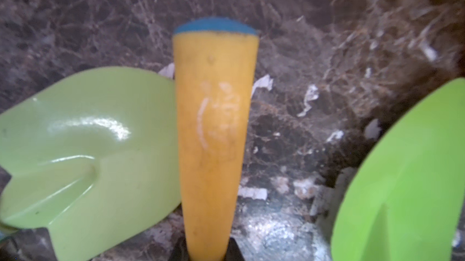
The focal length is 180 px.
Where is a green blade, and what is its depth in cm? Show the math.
Location: (83, 145)
Edge pixels: (51, 86), (131, 236)
Span in the image = √((131 - 51)² + (236 - 86)²) = 170 px
True span ≈ 7.4 cm
Depth = focal length × true span / span in the image = 180 × 7.4 / 170 = 7.8 cm
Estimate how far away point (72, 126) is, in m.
0.08
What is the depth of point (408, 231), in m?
0.10
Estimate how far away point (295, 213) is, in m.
0.10
